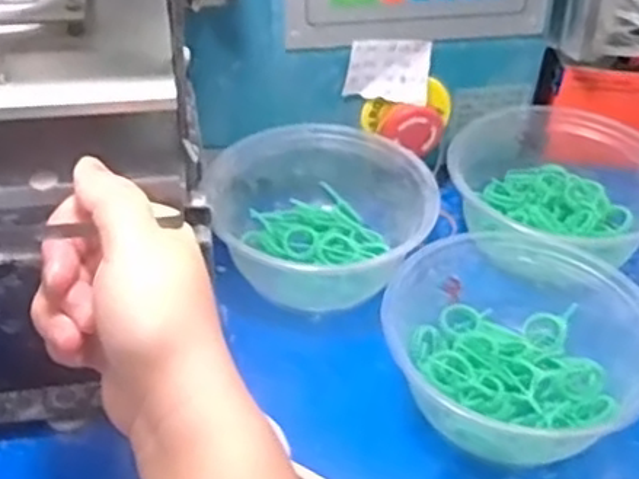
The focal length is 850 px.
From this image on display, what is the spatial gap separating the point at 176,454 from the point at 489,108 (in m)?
0.358

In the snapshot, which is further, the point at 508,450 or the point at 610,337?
the point at 610,337

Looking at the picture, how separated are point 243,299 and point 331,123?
0.128 metres

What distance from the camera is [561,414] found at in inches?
16.64

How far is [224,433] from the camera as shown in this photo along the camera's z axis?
297 millimetres

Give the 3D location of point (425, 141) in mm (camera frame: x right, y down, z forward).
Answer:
(67, -62, 547)

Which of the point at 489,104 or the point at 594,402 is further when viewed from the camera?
the point at 489,104

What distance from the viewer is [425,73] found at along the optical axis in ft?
1.773

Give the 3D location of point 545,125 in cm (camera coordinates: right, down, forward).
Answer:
(15.6, -7.9, 59.9)

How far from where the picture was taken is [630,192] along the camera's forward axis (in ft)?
1.836

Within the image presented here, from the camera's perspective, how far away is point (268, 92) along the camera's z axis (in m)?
0.532

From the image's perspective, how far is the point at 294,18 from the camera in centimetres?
50.4

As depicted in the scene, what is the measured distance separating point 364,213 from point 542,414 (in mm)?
185

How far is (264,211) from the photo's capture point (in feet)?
1.805

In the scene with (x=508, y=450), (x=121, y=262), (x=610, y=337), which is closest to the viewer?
(x=121, y=262)

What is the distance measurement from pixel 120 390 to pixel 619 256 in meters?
0.328

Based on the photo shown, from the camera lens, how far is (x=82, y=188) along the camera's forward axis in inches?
12.91

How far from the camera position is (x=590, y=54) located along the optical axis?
0.636m

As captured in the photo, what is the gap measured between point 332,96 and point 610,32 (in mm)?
227

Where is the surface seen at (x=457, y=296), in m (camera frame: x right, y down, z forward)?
(0.079, 0.033, 0.492)

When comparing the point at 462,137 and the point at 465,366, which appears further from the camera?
the point at 462,137

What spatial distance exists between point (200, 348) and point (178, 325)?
0.038 feet

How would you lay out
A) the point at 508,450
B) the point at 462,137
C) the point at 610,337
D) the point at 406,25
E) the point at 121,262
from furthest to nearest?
the point at 462,137, the point at 406,25, the point at 610,337, the point at 508,450, the point at 121,262
